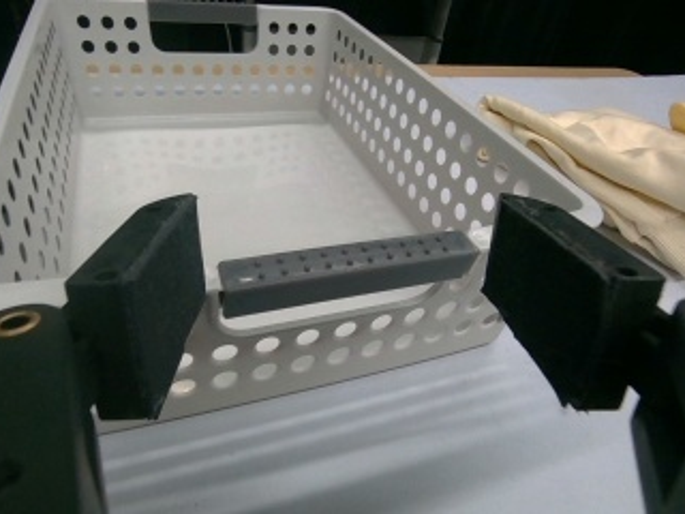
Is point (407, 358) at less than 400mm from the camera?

yep

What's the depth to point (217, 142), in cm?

Close to 34.0cm.

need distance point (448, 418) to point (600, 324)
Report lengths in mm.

It comes to 127mm.

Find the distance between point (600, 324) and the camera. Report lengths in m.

0.078m.

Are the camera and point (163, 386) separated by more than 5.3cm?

yep

